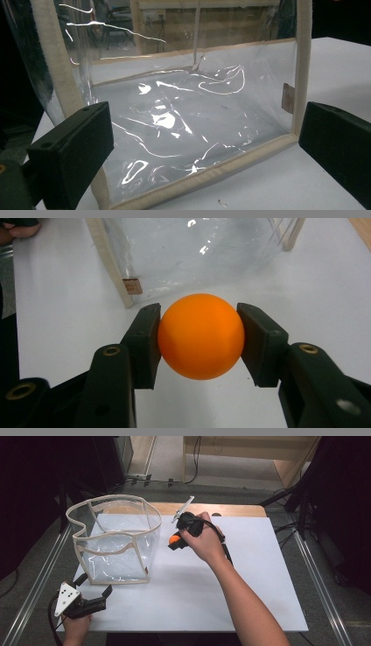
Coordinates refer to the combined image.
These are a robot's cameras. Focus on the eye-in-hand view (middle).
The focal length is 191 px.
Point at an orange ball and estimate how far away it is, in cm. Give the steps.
Position in the image: (200, 340)
Endpoints: (170, 305), (231, 366)
Span in pixels = √((231 - 170)² + (366 - 305)²) = 86 px
Physical span ≈ 4.1 cm
Distance from the camera = focal length · physical span / span in pixels = 191 · 4.1 / 86 = 9.1 cm
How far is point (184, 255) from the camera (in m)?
0.277
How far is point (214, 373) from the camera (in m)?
0.088
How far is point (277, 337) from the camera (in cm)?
7.4
